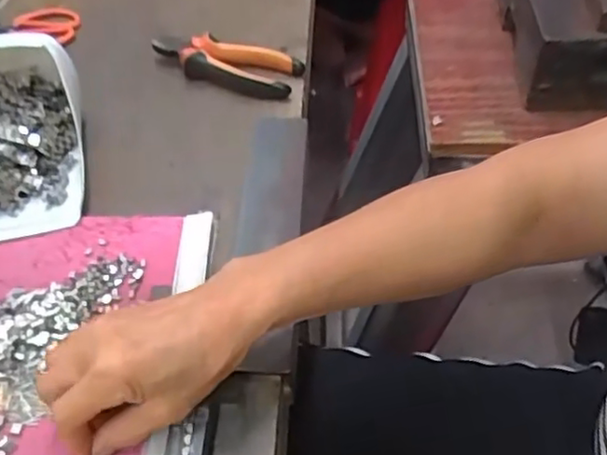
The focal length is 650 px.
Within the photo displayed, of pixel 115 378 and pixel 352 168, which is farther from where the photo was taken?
pixel 352 168

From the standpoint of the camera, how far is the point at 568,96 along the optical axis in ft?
2.041

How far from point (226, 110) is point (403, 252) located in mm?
274

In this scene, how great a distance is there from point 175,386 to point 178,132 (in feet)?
0.964

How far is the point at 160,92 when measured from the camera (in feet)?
2.029

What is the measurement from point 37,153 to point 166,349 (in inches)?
10.36

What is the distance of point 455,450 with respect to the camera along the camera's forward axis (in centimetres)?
56.2

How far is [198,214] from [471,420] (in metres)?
0.296

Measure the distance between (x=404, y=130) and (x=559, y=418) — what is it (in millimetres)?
523

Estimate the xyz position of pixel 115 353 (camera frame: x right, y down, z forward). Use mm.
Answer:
(-99, 66, 335)

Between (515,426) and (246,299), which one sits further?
(515,426)

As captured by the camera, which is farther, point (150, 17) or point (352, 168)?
point (352, 168)

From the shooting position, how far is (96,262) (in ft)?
1.540

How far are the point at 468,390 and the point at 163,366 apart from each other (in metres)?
0.331

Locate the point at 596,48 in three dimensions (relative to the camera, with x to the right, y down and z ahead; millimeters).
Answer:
(259, -159, 581)

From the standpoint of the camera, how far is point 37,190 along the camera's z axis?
20.25 inches

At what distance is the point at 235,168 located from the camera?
54.1cm

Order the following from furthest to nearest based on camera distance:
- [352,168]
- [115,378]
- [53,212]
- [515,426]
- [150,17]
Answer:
[352,168], [150,17], [515,426], [53,212], [115,378]

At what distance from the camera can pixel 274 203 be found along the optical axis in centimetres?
51.9

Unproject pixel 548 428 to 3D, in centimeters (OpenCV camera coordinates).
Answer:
(20.8, 17.0, 55.6)

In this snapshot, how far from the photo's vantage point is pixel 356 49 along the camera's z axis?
1597mm

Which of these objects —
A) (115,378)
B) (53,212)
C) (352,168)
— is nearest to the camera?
(115,378)

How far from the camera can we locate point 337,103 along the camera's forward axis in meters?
1.649
